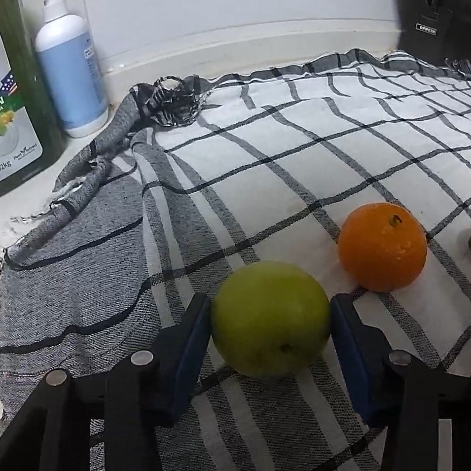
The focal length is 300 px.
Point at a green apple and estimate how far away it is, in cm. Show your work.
Pixel: (269, 312)
Edge pixels: (211, 319), (329, 319)
Size in pixels = 329 − 211 = 118 px
Actual size ≈ 4.3 cm
Depth = focal length × actual size ÷ size in pixels = 300 × 4.3 ÷ 118 = 10.9 cm
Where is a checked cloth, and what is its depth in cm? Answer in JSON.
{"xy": [283, 150], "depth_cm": 24.1}
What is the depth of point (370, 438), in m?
0.101
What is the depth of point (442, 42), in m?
0.383
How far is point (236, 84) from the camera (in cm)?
32.3
